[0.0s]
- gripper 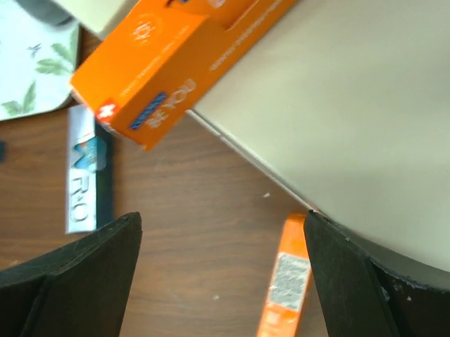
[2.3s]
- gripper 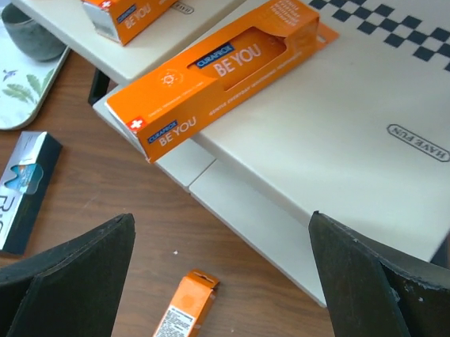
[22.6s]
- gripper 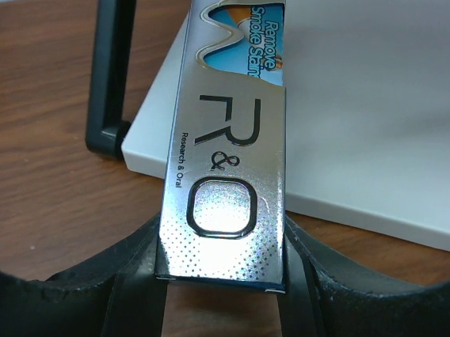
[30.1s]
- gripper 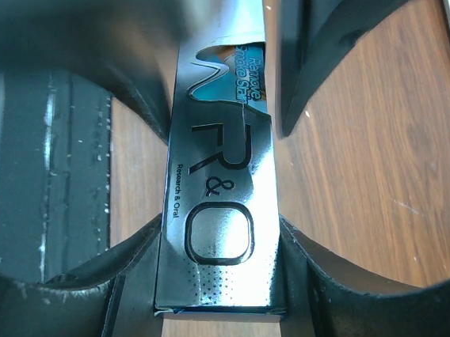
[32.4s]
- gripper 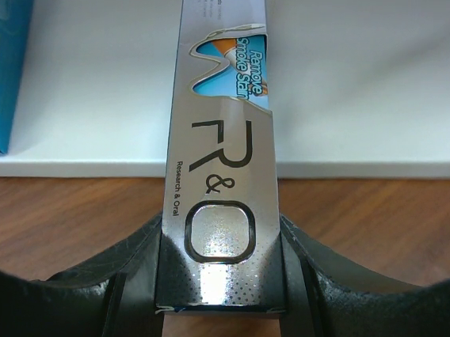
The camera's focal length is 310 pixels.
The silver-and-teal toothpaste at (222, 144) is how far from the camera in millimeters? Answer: 130
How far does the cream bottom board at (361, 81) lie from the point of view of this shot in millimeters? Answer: 196
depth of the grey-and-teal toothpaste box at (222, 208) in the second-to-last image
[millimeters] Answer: 120
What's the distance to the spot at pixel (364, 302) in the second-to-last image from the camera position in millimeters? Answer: 47
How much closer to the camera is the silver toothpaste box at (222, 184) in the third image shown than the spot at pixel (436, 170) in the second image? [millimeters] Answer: 69
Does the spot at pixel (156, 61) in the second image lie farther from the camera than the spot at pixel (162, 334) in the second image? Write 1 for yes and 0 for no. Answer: 0
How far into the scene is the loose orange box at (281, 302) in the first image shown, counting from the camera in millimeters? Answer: 319
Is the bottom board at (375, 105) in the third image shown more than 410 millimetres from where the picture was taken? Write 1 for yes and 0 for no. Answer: 0
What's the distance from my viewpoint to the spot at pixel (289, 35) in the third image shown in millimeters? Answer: 238
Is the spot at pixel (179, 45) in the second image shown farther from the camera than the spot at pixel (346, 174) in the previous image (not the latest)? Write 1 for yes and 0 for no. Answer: 0
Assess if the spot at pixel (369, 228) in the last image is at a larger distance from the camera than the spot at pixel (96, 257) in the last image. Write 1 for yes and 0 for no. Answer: 1
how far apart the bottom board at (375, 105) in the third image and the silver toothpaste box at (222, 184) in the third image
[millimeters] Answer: 142
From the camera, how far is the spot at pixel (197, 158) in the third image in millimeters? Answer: 127
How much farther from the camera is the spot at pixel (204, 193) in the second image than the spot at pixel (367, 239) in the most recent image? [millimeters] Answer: 240
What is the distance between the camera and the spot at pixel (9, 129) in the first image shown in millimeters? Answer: 560
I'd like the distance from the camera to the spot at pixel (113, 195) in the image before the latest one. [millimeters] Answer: 327
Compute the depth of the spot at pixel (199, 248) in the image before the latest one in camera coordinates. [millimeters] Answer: 113
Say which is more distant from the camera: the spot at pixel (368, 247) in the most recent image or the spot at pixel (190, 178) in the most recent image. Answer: spot at pixel (368, 247) in the most recent image
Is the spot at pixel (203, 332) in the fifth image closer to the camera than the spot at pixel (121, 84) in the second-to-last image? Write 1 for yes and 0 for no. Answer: 0
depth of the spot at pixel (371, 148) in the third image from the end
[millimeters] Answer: 192
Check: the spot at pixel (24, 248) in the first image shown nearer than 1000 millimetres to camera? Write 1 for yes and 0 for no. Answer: 1
